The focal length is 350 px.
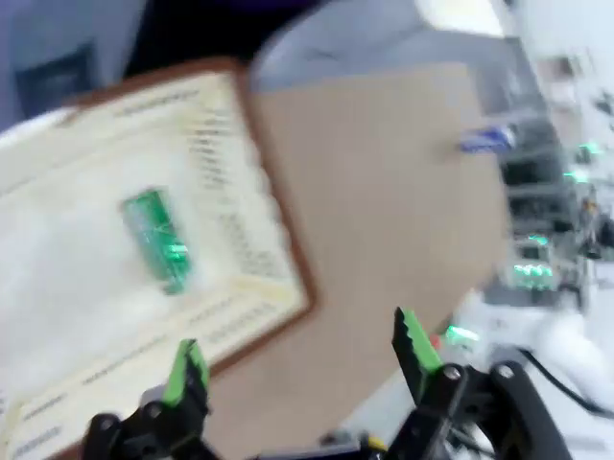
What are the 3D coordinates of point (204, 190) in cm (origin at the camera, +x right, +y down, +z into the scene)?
(-14.5, -7.4, 43.4)

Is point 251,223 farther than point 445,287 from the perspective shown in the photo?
No

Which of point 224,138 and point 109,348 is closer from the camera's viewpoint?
point 224,138

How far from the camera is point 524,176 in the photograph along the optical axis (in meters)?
2.290

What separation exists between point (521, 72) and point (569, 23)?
91.3cm

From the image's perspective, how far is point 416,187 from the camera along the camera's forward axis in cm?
70.9

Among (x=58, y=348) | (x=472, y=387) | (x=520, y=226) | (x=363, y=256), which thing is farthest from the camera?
(x=520, y=226)

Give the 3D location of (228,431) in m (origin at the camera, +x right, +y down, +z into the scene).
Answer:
(-0.136, 0.290, 0.478)

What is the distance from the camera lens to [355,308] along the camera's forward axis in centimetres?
61.6

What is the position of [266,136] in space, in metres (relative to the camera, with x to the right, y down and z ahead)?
(-0.075, -0.168, 0.506)

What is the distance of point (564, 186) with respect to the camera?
1.858m

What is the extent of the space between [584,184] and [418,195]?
7.229 ft

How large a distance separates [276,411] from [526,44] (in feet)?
13.669

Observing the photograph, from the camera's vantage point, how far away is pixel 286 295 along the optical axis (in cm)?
34.4

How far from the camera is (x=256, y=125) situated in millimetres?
286

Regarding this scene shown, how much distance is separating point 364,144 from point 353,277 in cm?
24.7

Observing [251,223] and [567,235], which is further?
[567,235]

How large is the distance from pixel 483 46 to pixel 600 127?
1.447 meters

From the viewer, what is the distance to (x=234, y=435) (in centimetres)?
48.3

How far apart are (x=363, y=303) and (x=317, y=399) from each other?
19.4 cm

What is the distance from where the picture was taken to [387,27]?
180.7cm

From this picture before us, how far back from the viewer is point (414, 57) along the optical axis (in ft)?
6.411

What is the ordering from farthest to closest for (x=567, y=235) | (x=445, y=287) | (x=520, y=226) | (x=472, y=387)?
(x=520, y=226) → (x=567, y=235) → (x=445, y=287) → (x=472, y=387)
